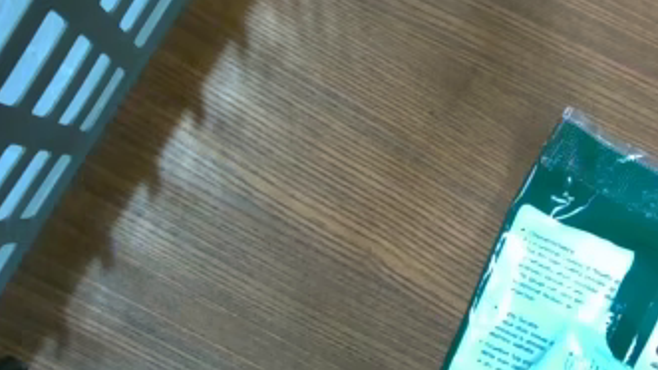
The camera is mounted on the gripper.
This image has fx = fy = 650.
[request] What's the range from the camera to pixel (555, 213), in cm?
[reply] 26.9 centimeters.
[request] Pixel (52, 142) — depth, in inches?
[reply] 8.4 inches.
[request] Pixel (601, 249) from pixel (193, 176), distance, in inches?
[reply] 6.9 inches.
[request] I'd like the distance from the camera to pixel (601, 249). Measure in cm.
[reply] 26.4 centimeters.
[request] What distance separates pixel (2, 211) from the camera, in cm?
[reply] 20.6 centimeters.
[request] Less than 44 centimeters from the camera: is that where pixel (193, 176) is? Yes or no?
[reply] Yes.
